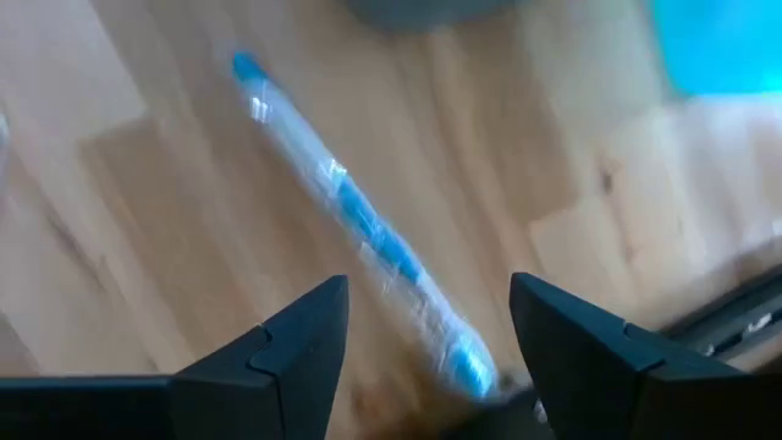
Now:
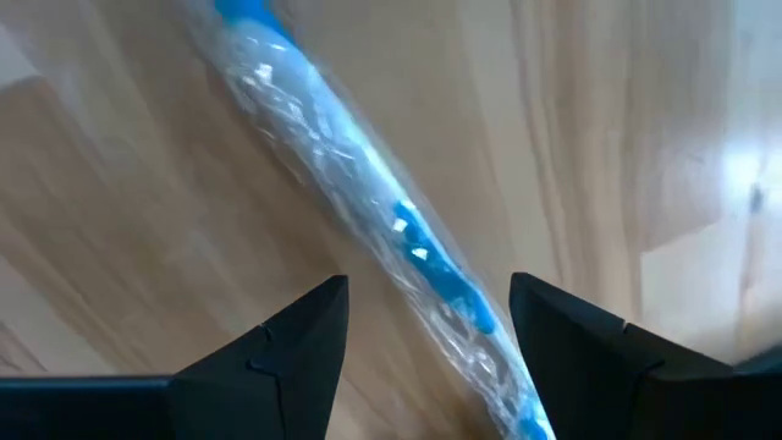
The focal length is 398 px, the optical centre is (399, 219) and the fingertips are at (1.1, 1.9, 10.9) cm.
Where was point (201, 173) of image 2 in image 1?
[230, 174]
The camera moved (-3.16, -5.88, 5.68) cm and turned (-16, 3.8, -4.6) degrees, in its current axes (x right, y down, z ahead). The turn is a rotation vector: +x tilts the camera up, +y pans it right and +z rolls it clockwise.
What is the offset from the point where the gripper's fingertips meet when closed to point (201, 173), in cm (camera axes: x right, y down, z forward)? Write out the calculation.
Same point in image 1: (230, 174)
Lens distortion: small
Without the rotation = (230, 174) rotated by (16, -3.8, 4.6) degrees = (192, 34)
Disparity in y = 34 - 173 = -139 px
Pixels from centre = 34 - 219 = -185 px
Depth = (focal length * move down - pixels from centre * move ahead) / disparity = (398 * (-5.88) - (-185) * 5.68) / (-139) = (-2340.24 - (-1050.8)) / (-139) = -1289.44 / (-139) = 9.3 cm
Right of the camera = (x - centre x) * depth / focal length = (201 - 399) * 9.3 / 398 = -4.6 cm
Down from the camera = (y - centre y) * depth / focal length = (173 - 219) * 9.3 / 398 = -1.1 cm
From the fingertips = (right, down, depth) - fingertips = (-4.6, -1.1, 9.3) - (1.1, 1.9, 10.9) = (-5.7, -3.0, -1.6) cm
Between the fingers? no
